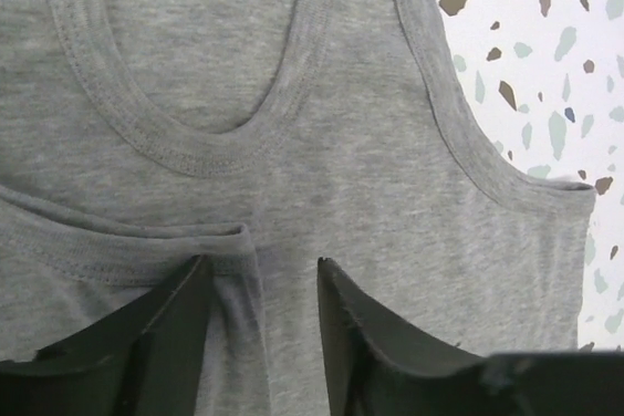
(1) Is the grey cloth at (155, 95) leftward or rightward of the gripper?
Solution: left
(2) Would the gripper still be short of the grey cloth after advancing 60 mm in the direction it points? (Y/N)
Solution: N
